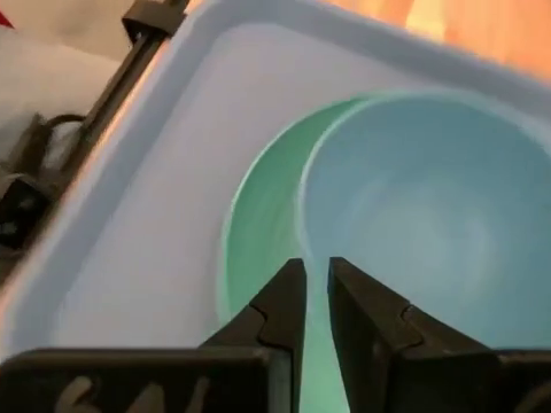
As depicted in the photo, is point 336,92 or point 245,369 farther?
point 336,92

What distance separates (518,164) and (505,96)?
5.15 inches

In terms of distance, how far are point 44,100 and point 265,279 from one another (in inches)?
8.76

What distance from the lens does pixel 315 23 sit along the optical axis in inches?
12.10

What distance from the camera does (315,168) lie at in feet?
0.64

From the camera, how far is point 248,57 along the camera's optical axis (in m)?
0.30

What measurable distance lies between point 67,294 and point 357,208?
191 millimetres

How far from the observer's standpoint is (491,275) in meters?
0.22

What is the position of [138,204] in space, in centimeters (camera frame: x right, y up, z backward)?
(-9.4, 0.1, -25.6)

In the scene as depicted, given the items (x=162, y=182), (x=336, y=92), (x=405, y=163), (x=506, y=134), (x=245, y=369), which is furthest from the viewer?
(x=336, y=92)

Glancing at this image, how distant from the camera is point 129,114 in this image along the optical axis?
255 mm

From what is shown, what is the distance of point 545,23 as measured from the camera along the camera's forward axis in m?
0.33

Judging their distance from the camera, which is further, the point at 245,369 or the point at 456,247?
the point at 456,247

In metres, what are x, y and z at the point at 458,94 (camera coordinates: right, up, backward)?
(0.149, 0.091, -0.299)

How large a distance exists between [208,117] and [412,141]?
0.15 m

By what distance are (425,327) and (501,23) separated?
1.212ft

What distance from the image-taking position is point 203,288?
0.787 feet

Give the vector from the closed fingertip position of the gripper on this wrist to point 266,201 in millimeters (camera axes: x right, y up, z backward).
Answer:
(-17, 22, -132)

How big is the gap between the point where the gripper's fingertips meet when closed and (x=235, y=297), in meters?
0.11

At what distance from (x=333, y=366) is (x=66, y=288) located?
6.77 inches

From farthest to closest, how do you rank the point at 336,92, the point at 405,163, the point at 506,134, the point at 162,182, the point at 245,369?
1. the point at 336,92
2. the point at 162,182
3. the point at 405,163
4. the point at 506,134
5. the point at 245,369

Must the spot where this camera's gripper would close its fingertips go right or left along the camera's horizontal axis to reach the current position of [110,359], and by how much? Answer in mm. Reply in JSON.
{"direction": "left", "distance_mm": 27}

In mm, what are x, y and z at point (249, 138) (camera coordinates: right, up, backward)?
(-19, 51, -278)

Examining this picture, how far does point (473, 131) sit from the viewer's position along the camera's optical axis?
0.671 ft

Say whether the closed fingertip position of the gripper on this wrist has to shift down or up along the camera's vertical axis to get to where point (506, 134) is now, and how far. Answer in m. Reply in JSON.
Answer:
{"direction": "up", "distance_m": 0.058}

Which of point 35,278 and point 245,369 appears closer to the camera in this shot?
point 245,369

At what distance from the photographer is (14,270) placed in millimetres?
232
